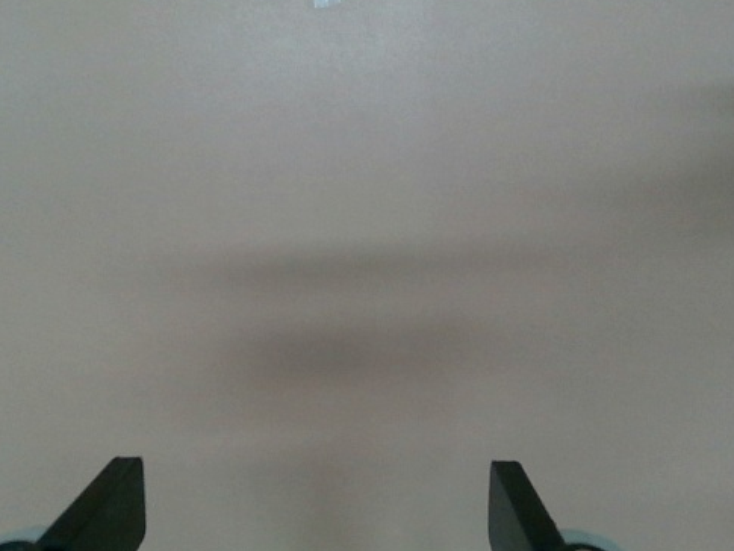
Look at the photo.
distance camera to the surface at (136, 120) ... 53.0 centimeters
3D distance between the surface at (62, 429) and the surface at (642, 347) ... 60.4 centimeters
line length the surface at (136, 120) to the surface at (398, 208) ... 25.6 centimeters
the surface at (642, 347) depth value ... 59.4 centimeters
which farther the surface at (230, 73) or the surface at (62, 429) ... the surface at (62, 429)
